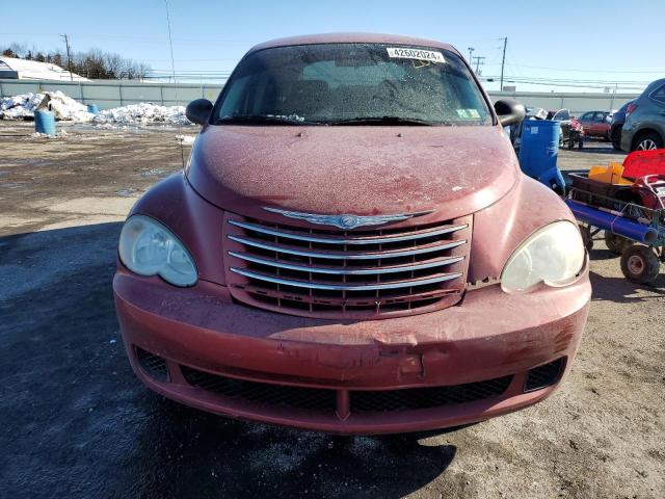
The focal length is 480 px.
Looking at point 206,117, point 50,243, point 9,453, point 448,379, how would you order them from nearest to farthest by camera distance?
point 448,379 → point 9,453 → point 206,117 → point 50,243

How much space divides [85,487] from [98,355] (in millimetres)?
1123

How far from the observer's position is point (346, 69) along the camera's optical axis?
3.13 metres

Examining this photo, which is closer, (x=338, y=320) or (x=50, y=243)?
(x=338, y=320)

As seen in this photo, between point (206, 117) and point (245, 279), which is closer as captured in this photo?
point (245, 279)

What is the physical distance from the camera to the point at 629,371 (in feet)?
9.21

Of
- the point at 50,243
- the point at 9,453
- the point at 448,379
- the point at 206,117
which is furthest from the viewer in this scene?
the point at 50,243

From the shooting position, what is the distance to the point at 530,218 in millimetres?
2029

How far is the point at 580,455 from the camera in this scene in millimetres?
2111

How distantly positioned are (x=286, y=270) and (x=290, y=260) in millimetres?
44

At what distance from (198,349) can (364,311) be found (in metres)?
0.62

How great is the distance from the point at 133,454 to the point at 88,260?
295 cm

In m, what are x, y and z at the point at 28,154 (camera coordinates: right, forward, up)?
(-8.74, 13.77, 2.73)

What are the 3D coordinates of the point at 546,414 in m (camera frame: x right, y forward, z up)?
(1.07, 2.40, -0.83)

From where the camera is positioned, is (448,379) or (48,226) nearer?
(448,379)

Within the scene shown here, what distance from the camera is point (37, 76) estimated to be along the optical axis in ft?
203

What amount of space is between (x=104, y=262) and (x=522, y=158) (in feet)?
19.1

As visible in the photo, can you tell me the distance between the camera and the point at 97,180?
30.6 ft

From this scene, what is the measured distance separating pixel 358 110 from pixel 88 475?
228 cm

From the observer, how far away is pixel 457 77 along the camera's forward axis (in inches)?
127

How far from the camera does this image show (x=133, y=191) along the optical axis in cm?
805

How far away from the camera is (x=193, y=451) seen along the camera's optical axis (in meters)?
2.12

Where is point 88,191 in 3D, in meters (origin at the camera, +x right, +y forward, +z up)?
(-4.14, 8.14, 0.98)
